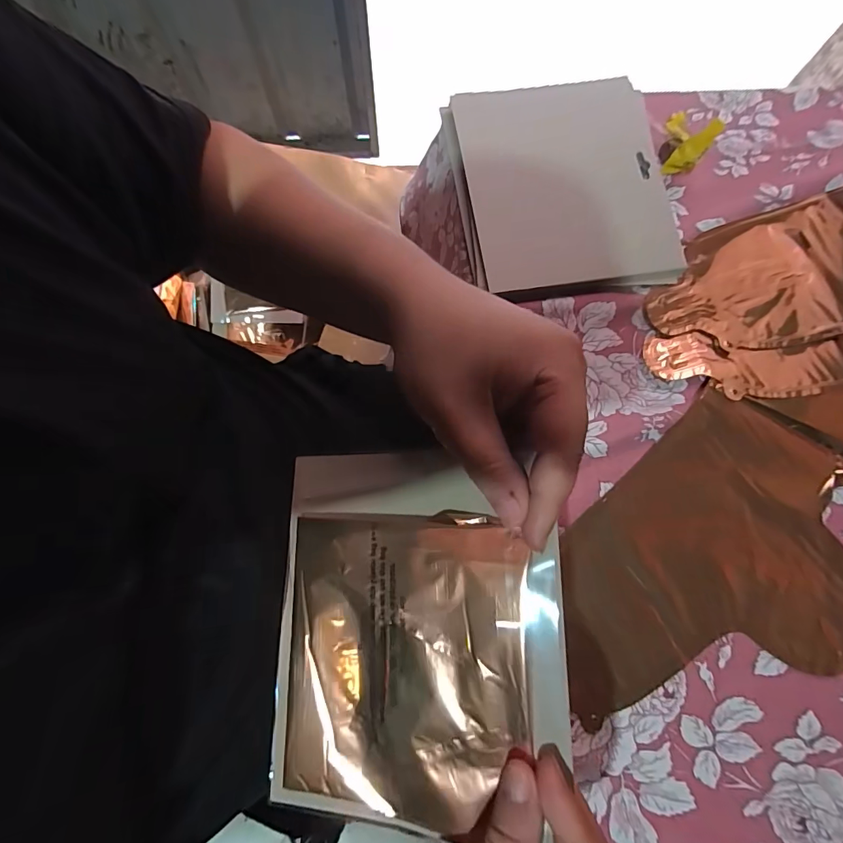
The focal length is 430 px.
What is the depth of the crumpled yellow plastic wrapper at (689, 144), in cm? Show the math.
Edges: (664, 127), (725, 127)
True size: about 5.2 cm
Size in pixels = 725 - 664 = 61 px
Distance from the camera = focal length * true size / size in pixels = 430 * 5.2 / 61 = 36.7 cm
